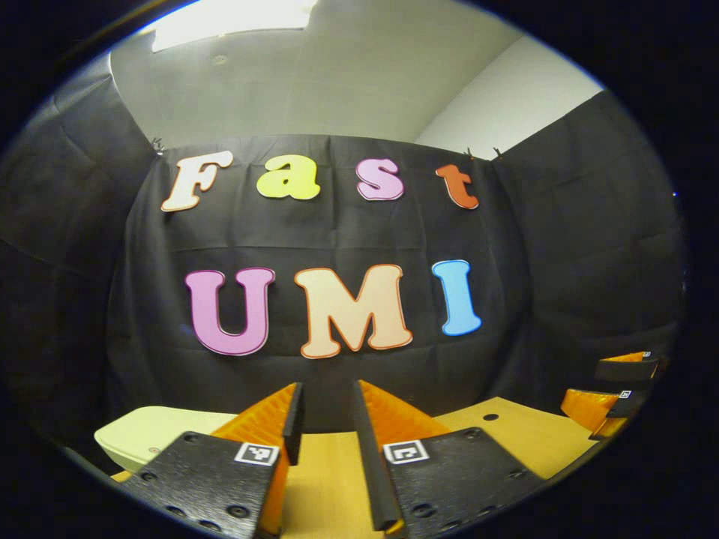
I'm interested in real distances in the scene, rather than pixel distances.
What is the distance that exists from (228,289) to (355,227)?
0.455 meters

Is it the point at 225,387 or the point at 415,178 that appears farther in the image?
the point at 415,178

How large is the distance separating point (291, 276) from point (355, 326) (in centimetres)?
25.1

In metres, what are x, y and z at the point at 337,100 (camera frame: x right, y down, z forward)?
(-0.115, -1.539, 1.471)

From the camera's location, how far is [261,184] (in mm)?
732

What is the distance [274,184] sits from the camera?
2.439 feet

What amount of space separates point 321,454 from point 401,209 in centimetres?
91.9

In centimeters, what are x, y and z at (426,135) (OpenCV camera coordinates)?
(65.5, -137.1, 180.5)

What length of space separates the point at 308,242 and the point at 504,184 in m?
1.010

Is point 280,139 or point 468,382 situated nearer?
point 468,382

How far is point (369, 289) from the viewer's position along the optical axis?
0.718m

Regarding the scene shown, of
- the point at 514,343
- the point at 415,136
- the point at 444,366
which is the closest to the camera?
the point at 444,366

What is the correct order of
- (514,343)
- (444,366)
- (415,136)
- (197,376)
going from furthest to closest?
(415,136)
(514,343)
(444,366)
(197,376)

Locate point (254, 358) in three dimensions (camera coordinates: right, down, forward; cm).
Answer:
(-29.3, 29.1, 59.2)

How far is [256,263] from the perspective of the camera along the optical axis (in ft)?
2.162

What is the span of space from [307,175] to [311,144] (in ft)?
0.665

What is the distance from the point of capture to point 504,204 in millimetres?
952

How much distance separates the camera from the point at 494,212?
0.919m

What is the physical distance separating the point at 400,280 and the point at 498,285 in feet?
1.356

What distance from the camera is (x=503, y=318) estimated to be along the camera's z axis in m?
0.781

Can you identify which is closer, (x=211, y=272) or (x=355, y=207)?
(x=211, y=272)

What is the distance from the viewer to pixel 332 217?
2.511 ft

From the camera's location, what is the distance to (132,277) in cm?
54.2
